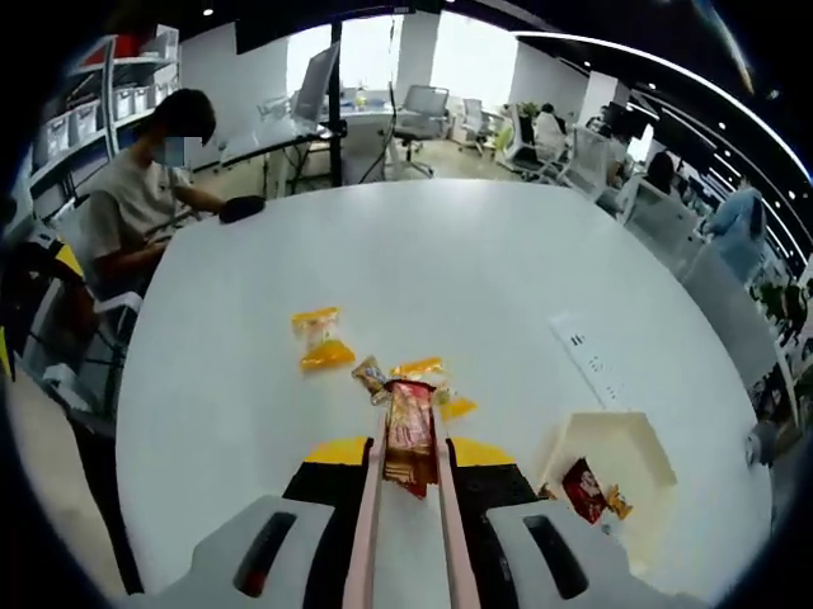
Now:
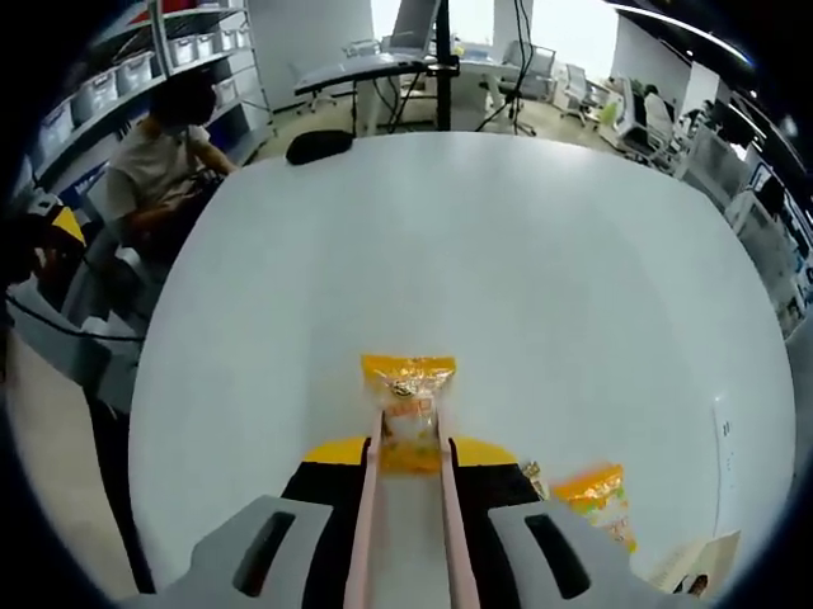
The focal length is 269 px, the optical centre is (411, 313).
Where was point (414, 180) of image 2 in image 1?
[305, 228]
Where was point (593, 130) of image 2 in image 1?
[491, 157]
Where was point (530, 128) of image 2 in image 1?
[427, 167]
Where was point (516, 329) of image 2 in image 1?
[361, 297]
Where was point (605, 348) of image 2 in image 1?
[424, 299]
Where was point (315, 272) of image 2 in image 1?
[248, 287]
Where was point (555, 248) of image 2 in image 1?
[392, 252]
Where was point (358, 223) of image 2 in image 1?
[271, 258]
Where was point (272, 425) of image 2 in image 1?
[228, 367]
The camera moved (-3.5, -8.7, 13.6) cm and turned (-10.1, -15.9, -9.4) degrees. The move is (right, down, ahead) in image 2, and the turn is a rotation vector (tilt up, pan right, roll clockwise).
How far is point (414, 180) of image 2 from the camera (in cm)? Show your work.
Same point in image 1: (305, 228)
Lens distortion: too large to triangulate
Estimated depth ≈ 26.6 cm
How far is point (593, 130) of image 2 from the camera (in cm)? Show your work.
Same point in image 1: (491, 157)
Lens distortion: too large to triangulate
Estimated depth ≈ 241.8 cm
